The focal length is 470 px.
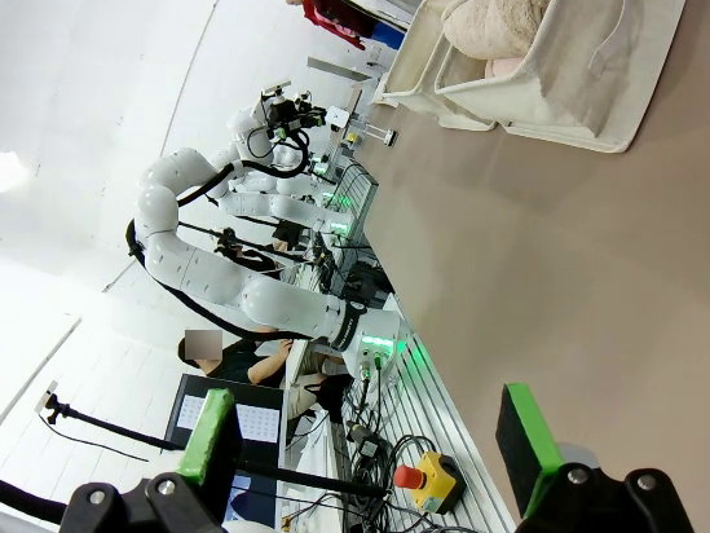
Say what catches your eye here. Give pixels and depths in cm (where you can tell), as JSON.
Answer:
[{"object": "baskets", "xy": [592, 78], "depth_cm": 35.6}, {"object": "pinkish cream roll", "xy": [514, 48]}]

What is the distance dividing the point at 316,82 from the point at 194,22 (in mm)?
1404

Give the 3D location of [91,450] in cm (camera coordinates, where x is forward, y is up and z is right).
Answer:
(267.5, -123.5, -181.1)

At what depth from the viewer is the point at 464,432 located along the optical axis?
73.8 cm

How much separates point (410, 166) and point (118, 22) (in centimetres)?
439.4

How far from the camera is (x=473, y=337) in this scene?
544mm

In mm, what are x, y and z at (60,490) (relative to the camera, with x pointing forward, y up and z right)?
(2257, -1362, -1840)

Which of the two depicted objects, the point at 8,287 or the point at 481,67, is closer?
the point at 481,67

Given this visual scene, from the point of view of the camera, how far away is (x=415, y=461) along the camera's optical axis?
85.6 centimetres

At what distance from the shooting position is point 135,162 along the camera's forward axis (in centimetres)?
431.4

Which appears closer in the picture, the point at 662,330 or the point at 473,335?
the point at 662,330

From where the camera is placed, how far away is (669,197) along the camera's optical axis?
0.313 metres

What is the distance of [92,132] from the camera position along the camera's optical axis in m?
4.095

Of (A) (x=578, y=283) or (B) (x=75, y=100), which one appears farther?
(B) (x=75, y=100)

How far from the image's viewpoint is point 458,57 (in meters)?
0.592

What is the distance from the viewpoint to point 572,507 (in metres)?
0.081

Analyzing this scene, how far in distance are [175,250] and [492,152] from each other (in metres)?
0.714

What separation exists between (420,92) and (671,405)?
0.529 meters
